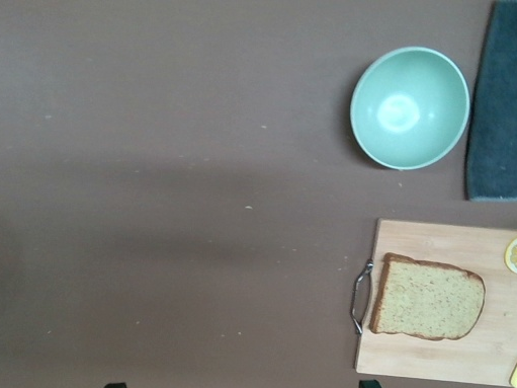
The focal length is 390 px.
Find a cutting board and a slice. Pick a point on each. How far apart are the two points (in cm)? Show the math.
Cutting board: at (485, 357), depth ≈ 57.5 cm
Slice: at (428, 299), depth ≈ 53.8 cm
Difference in the image plane ≈ 13.5 cm
Depth difference = 57.5 - 53.8 = 3.7 cm
Total distance = sqrt(difference in the image plane^2 + depth difference^2) = sqrt(13.5^2 + 3.7^2) = 14.0 cm
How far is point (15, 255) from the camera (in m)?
0.576
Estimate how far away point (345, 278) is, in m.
0.561
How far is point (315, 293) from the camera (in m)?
0.569
